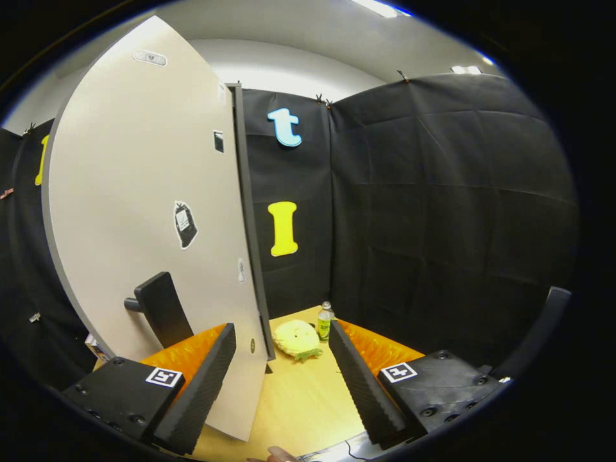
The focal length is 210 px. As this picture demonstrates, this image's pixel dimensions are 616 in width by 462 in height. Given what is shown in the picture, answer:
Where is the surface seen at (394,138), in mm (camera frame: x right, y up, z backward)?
(427, 501, -852)

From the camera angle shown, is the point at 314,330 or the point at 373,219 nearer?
the point at 314,330

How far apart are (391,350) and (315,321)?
89.6 cm

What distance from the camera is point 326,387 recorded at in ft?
1.584

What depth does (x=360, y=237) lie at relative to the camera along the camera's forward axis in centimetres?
111.1

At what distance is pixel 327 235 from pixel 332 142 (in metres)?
0.643

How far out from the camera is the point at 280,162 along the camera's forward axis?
999 mm

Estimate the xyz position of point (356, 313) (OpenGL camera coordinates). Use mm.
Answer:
(310, -567, -1172)

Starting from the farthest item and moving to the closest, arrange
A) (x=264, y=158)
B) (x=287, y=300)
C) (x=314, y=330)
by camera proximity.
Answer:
(x=287, y=300)
(x=264, y=158)
(x=314, y=330)

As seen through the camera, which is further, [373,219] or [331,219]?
[331,219]

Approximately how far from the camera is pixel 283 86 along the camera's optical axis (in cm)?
97.4

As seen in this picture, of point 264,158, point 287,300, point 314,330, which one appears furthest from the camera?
point 287,300

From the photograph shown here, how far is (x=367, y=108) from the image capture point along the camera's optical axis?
3.011 feet

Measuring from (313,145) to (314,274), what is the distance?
0.854 m

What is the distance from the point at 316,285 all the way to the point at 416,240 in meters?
0.660

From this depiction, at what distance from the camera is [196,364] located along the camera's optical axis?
76 millimetres

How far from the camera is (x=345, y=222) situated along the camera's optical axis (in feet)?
3.872

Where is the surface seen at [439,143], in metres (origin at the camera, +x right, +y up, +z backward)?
(0.567, 0.419, -0.681)

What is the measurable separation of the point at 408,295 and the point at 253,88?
1473 mm

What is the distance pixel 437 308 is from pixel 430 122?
36.73 inches

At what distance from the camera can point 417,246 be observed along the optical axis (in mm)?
858

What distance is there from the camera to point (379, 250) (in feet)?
3.377
